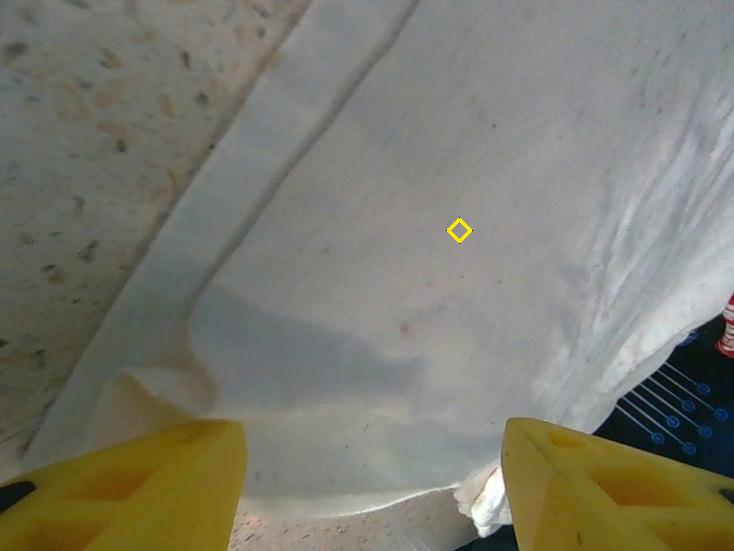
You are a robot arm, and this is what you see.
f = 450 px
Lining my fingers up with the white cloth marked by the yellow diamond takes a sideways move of 26 mm right.
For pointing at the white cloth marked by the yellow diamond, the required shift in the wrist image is up.
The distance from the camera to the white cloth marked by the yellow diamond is 136 mm.
